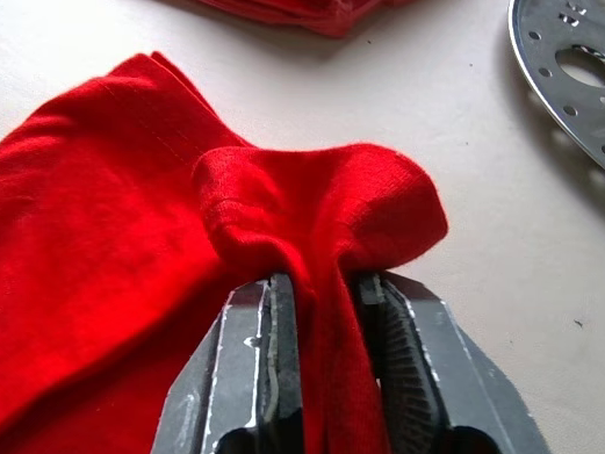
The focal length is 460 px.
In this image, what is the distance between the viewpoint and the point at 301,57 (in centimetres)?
19.8

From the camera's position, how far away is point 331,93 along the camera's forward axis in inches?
7.46

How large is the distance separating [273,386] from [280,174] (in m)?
0.059

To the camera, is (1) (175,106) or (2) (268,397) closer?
(2) (268,397)

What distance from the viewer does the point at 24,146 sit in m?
0.136

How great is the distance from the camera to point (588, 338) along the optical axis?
143mm

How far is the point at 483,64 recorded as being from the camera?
21.1 centimetres

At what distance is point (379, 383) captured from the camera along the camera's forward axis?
7.9 cm

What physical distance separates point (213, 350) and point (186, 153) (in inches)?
3.59

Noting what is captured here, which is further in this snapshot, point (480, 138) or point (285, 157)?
point (480, 138)

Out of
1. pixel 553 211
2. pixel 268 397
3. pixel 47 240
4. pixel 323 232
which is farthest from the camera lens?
pixel 553 211

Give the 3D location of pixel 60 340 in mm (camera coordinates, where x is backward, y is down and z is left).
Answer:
(-114, 30, 63)

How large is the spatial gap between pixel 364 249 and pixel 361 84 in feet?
0.415

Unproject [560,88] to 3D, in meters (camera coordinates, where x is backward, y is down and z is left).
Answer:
(-0.194, -0.058, -0.108)

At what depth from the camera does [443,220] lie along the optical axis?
0.327 ft

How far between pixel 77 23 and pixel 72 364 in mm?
155

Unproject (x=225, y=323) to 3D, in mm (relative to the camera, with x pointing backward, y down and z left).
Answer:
(-73, 16, 12)

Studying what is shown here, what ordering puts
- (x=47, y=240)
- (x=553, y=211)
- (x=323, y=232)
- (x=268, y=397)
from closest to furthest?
(x=268, y=397) → (x=323, y=232) → (x=47, y=240) → (x=553, y=211)

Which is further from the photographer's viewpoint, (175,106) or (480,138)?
(480,138)

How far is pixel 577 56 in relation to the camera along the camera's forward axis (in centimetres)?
21.6

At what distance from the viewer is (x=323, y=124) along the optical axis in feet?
0.588

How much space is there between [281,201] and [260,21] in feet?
0.440

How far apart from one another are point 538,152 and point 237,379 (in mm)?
169
